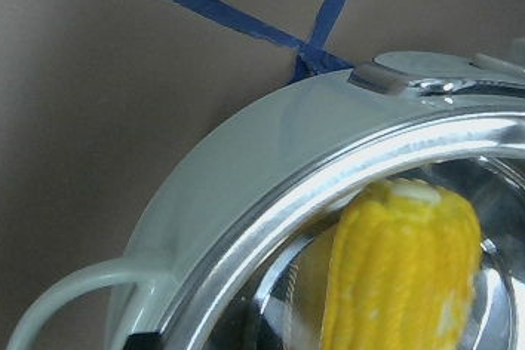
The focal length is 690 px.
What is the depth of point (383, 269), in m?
0.246
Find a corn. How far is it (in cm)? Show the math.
Pixel: (405, 245)
Opposite edges: (324, 315), (460, 332)
Size in pixels = √((460 − 324)² + (332 − 315)²) = 137 px
Physical size ≈ 5.2 cm
Depth = focal length × physical size / size in pixels = 690 × 5.2 / 137 = 26.2 cm
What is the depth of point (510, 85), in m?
0.235
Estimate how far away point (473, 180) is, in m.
0.299
